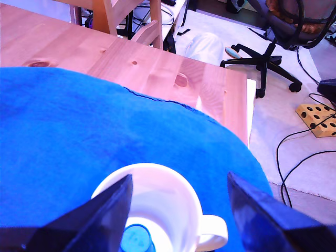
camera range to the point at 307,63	216.9 cm
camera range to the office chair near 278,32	146.3 cm
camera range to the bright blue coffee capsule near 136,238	18.0 cm
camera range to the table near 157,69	42.8 cm
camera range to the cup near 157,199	19.6 cm
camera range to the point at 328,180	127.7 cm
